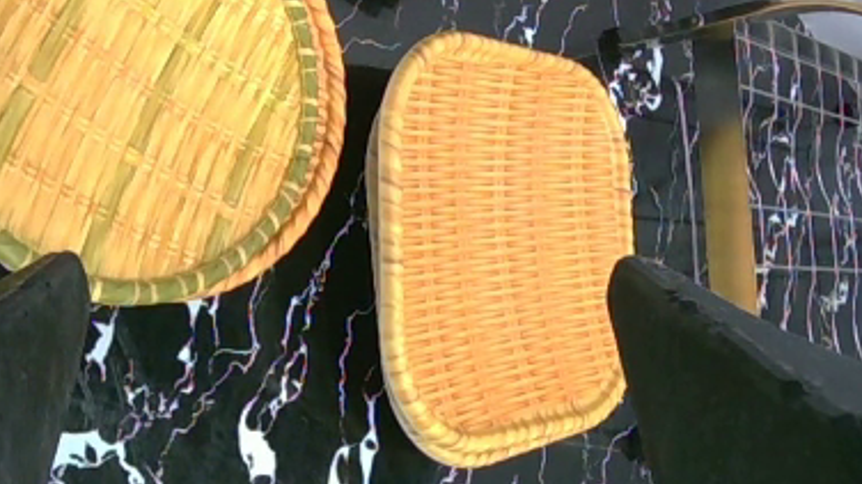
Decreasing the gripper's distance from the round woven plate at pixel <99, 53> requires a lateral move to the left.
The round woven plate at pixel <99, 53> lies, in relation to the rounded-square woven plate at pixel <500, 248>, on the left side of it in the image.
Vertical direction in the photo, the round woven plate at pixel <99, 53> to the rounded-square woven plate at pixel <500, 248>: down.
